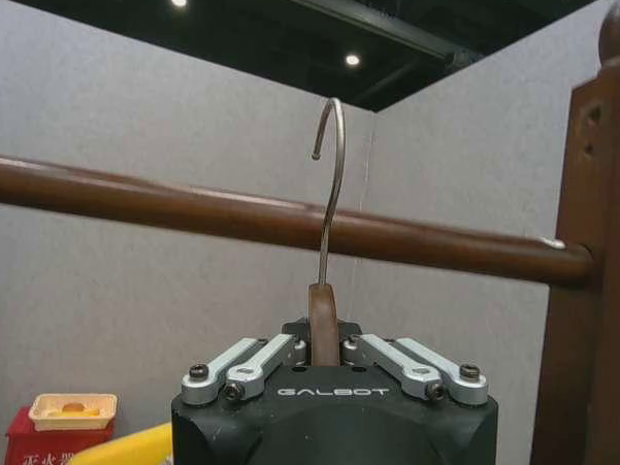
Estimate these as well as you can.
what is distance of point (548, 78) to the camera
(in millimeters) 998
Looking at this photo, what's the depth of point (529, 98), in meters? 1.040
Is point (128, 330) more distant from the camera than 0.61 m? yep
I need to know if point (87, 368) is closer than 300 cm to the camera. yep
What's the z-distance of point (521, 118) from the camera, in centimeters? 105.5
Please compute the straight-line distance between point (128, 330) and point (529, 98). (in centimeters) 133.0
